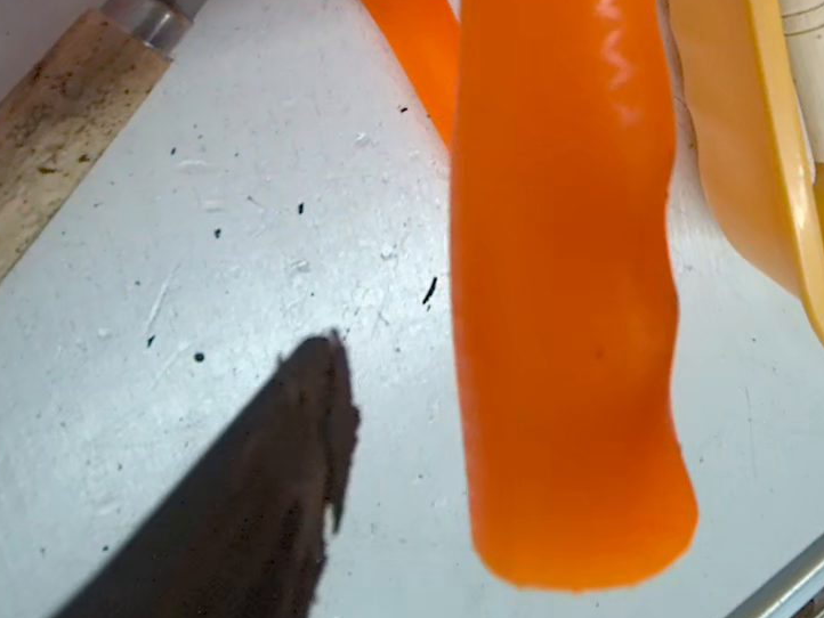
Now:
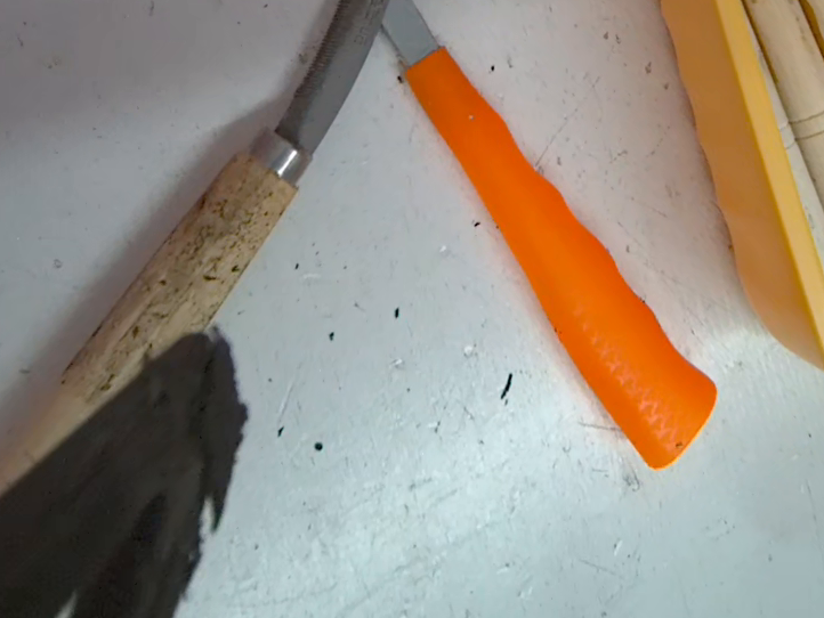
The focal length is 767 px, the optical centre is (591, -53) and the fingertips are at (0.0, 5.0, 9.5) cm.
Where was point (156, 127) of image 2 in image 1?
out of view
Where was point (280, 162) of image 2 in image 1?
[147, 27]
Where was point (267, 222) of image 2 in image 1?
[128, 102]
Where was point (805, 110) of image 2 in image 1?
[795, 3]
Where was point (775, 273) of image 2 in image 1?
[746, 178]
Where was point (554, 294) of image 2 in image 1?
[493, 195]
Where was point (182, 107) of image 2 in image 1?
out of view
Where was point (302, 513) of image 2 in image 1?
[177, 430]
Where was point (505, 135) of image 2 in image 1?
[443, 8]
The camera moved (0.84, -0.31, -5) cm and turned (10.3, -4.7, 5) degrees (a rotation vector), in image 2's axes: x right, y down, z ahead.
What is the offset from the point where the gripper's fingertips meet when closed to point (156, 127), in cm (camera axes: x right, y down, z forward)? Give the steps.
Same point in image 1: out of view, so can't triangulate
Depth ≈ 22.2 cm
Right of the camera ≈ -12.6 cm
Down from the camera ≈ 4.9 cm
Offset = (right, down, depth) - fingertips = (-12.6, 4.9, 22.2) - (0.0, 5.0, 9.5) = (-12.6, -0.1, 12.7) cm
Between the fingers? no
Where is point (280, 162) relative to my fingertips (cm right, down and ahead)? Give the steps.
Same point in image 1: (147, 27)
Lens distortion: small
Without the rotation = (147, 27) rotated by (-10.3, 4.7, -5) degrees = (226, 200)
Shift in x = 226 - 280 = -54 px
Pixels from centre = 226 - 591 = -365 px
Depth = (focal length · move right - pixels from centre · move ahead) / shift = (767 · 0.84 - (-365) · (-5)) / (-54) = (644.28 - 1825) / (-54) = -1180.72 / (-54) = 21.9 cm
Right of the camera ≈ -8.9 cm
Down from the camera ≈ 5.8 cm
Offset = (right, down, depth) - fingertips = (-8.9, 5.8, 21.9) - (0.0, 5.0, 9.5) = (-8.9, 0.8, 12.4) cm
Between the fingers? no
